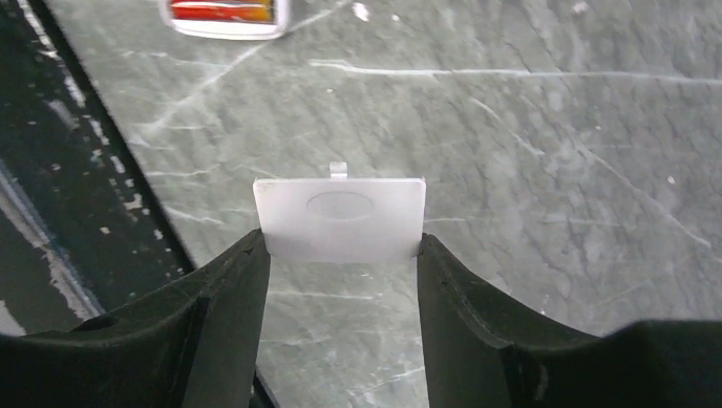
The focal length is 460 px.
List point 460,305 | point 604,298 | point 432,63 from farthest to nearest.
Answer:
1. point 604,298
2. point 432,63
3. point 460,305

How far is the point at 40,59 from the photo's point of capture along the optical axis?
21.3cm

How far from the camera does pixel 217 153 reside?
229mm

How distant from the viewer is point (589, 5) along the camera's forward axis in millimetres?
192

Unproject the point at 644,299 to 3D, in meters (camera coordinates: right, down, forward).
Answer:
(0.157, 0.053, 0.253)

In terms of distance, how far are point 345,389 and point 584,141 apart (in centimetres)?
20.2

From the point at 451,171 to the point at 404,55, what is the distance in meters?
0.062

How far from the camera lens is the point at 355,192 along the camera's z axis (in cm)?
12.8

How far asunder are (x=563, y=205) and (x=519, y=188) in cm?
2.5

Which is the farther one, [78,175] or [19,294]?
[19,294]

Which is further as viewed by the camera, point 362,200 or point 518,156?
point 518,156

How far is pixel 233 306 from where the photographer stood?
9.9 centimetres

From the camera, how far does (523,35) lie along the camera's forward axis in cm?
19.9

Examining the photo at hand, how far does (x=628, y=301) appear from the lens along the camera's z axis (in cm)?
25.4

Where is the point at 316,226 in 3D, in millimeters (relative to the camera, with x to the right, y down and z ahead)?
(-13, 6, 135)

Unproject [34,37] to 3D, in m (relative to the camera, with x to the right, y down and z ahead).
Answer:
(-0.154, -0.079, 0.209)

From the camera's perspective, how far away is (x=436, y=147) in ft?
0.729

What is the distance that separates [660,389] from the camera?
32mm

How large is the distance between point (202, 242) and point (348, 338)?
102 millimetres

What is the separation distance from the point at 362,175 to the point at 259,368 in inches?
5.73

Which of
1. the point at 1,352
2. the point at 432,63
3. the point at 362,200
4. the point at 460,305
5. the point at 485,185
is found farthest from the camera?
the point at 485,185

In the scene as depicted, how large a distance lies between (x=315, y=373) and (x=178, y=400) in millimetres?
229

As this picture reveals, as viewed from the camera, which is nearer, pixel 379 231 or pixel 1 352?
pixel 1 352
